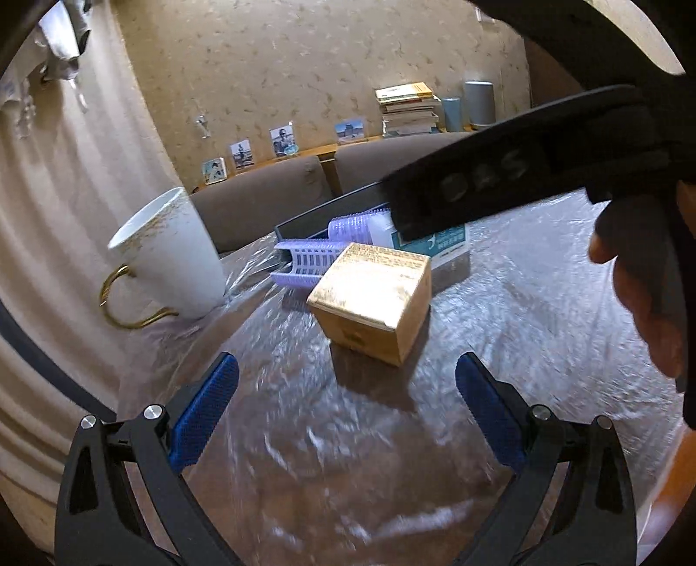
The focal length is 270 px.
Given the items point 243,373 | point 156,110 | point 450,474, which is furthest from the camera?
point 156,110

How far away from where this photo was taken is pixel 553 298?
0.536 feet

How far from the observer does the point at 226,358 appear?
10.3 centimetres

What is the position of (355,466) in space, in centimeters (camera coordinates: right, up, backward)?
(0.6, -10.3, -12.6)

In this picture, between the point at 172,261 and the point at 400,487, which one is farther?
the point at 172,261

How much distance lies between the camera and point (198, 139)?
4.016 ft

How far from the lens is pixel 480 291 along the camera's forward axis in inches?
7.50

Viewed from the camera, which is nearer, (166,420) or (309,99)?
(166,420)

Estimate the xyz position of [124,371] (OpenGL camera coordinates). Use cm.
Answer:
(-25.9, -10.2, -21.9)

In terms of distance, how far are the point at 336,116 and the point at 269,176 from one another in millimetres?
460

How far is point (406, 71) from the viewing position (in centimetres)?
93.6

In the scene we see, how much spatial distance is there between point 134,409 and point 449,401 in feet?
0.916

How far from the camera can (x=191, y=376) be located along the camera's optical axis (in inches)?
7.74

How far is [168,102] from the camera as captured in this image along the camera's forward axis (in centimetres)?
103.6

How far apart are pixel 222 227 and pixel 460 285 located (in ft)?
4.310

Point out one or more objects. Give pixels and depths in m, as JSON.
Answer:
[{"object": "white-and-teal box", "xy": [448, 241], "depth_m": 0.206}, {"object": "plastic-covered table", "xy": [522, 348], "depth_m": 0.147}, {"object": "tan cardboard box", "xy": [373, 301], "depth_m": 0.149}]

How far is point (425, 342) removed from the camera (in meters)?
0.173

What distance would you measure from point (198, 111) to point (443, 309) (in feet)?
5.343
